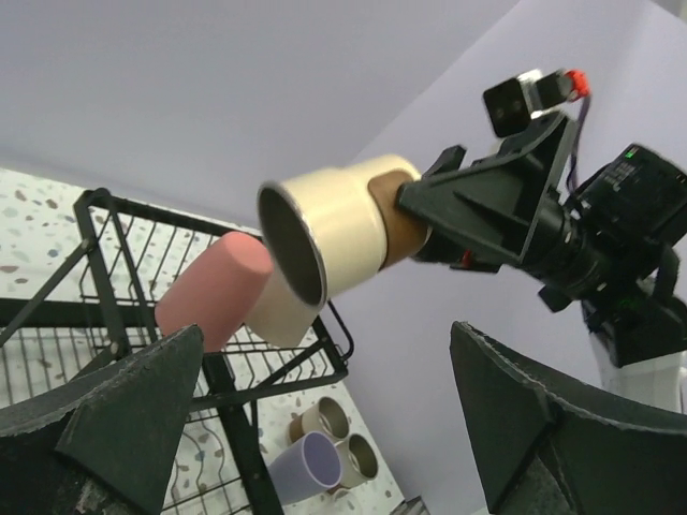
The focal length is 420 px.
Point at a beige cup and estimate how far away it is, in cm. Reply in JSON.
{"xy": [333, 224], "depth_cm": 20.6}
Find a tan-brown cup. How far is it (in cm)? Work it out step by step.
Location: (356, 453)
Endpoints: (352, 487), (361, 437)
Span in the image = √((361 − 352)² + (487 − 437)²) = 51 px
True span ≈ 8.2 cm
Depth = focal length × true span / span in the image = 420 × 8.2 / 51 = 67.5 cm
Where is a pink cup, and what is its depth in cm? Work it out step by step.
Location: (220, 287)
Endpoints: (187, 268), (246, 315)
Span in the image = √((246 − 187)² + (315 − 268)²) = 75 px
True span ≈ 6.7 cm
Depth = focal length × true span / span in the image = 420 × 6.7 / 75 = 37.5 cm
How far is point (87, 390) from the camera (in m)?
0.088
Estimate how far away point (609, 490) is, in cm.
6.2
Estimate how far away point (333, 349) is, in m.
0.507
